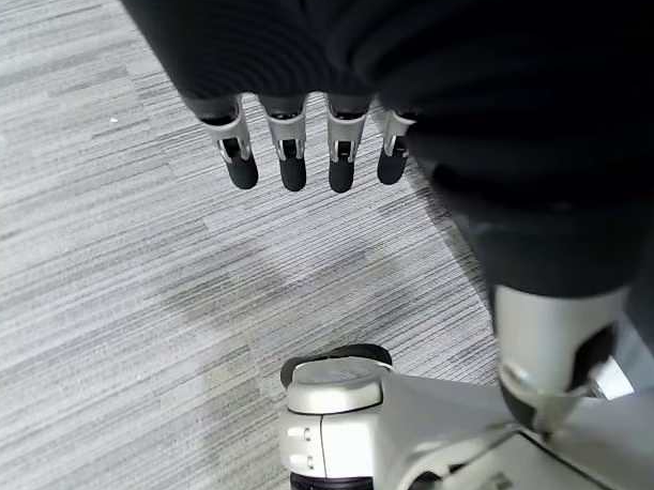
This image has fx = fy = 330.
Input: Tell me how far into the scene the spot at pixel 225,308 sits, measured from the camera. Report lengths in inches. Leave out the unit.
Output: 23.5
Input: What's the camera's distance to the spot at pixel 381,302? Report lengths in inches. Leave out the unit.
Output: 24.5
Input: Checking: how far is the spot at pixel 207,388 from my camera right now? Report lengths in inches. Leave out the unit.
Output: 21.7
